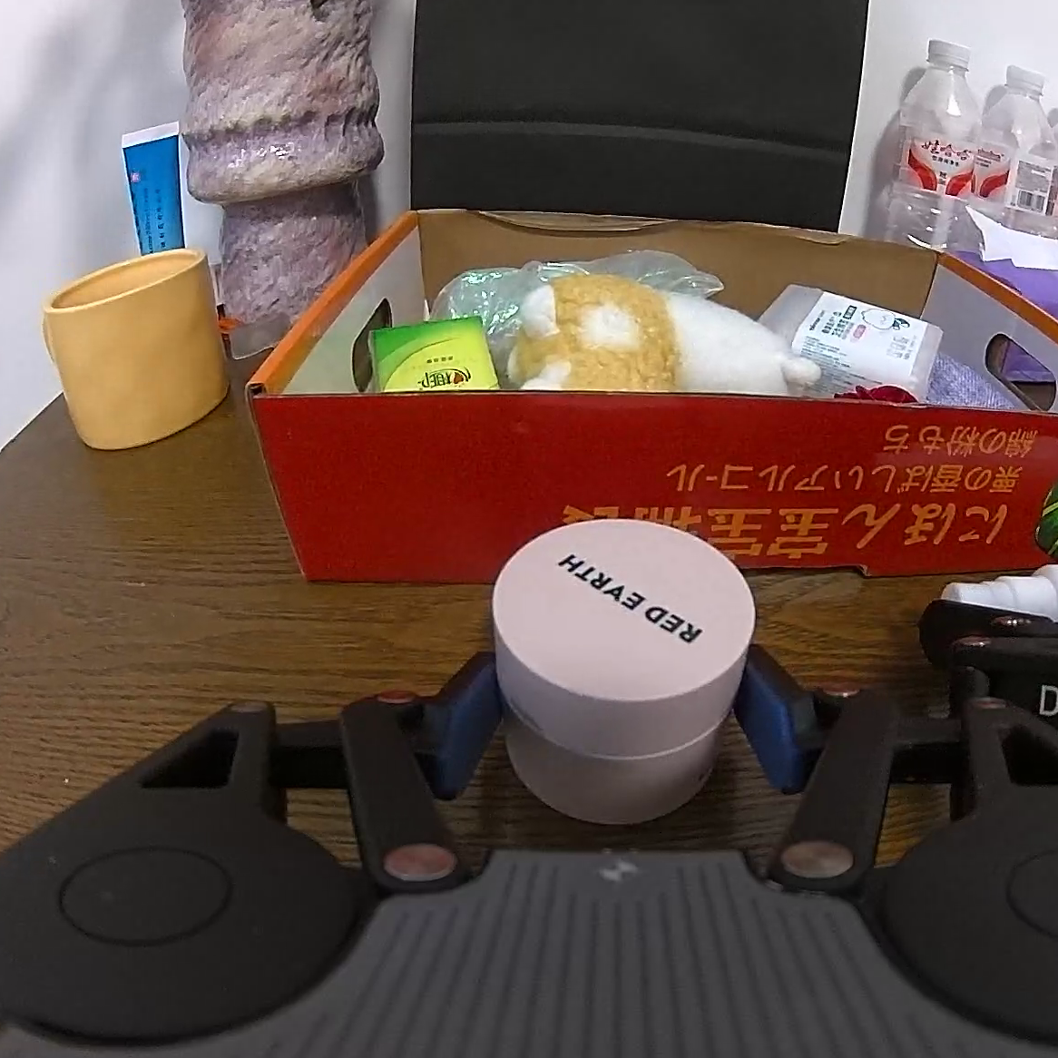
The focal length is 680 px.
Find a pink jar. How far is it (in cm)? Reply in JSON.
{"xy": [623, 661], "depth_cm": 12.2}
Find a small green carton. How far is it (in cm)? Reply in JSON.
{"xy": [433, 361], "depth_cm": 26.6}
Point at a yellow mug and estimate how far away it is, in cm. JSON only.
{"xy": [138, 343], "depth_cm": 25.1}
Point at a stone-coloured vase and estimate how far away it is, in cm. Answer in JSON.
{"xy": [283, 125], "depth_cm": 31.1}
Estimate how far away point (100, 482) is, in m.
0.247
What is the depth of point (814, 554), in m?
0.216
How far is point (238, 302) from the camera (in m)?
0.382
